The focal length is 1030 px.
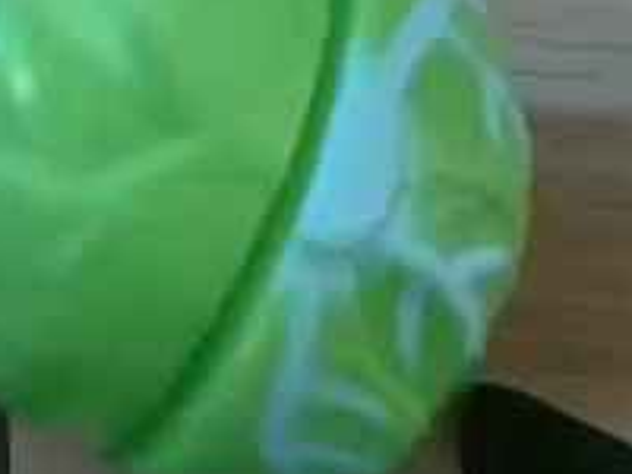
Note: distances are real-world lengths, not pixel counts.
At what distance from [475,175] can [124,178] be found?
27mm

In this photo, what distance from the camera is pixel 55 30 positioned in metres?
0.075

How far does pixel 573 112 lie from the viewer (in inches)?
4.16

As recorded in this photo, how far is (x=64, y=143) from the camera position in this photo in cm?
7.4

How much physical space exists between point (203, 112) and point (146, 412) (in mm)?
25

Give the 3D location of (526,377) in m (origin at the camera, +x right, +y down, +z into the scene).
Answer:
(0.021, 0.015, 0.112)

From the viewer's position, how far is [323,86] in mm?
78

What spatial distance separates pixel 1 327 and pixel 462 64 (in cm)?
4.2

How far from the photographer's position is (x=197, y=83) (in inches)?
2.96

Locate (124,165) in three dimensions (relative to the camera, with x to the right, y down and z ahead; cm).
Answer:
(-1.4, -0.5, 7.5)

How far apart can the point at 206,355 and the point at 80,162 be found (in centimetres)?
1.8

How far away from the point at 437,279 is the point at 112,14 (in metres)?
0.032

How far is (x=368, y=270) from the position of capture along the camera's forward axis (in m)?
0.079

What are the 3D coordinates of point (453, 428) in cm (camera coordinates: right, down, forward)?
(1.4, 2.0, 11.2)

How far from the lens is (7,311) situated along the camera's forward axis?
0.077 meters

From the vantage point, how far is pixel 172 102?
2.94 inches

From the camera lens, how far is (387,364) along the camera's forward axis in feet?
0.270

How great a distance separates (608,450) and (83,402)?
4.5 centimetres
